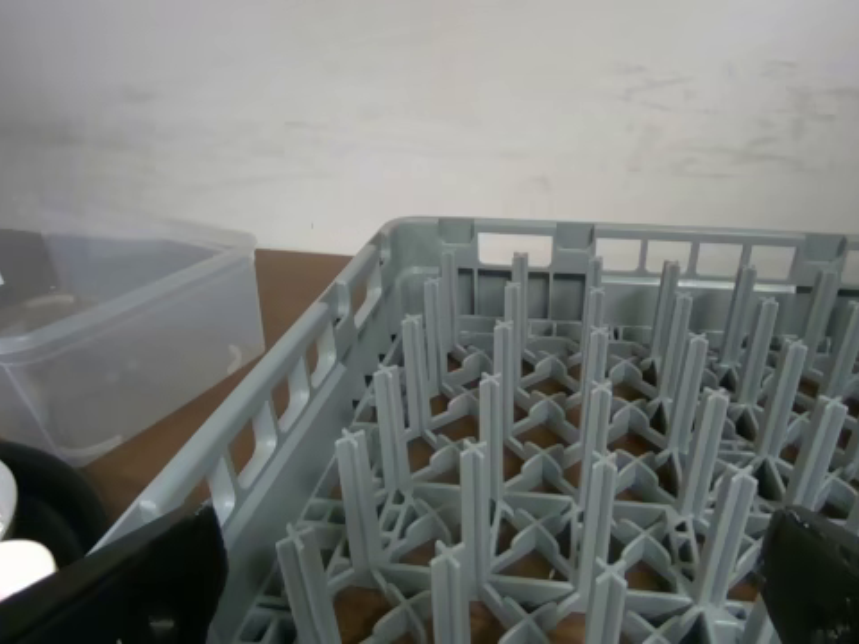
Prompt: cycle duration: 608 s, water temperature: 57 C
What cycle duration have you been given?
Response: The cycle duration is 608 s.

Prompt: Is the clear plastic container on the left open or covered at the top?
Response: Open at the top

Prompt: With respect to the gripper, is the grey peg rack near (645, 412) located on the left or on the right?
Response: Right.

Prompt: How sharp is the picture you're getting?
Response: Slightly soft and blurry

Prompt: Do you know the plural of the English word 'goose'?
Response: Geese

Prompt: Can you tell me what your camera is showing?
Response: I see a grey plastic rack with rows of upright pegs on a brown surface, beside a clear plastic container and in front of a pale wall.

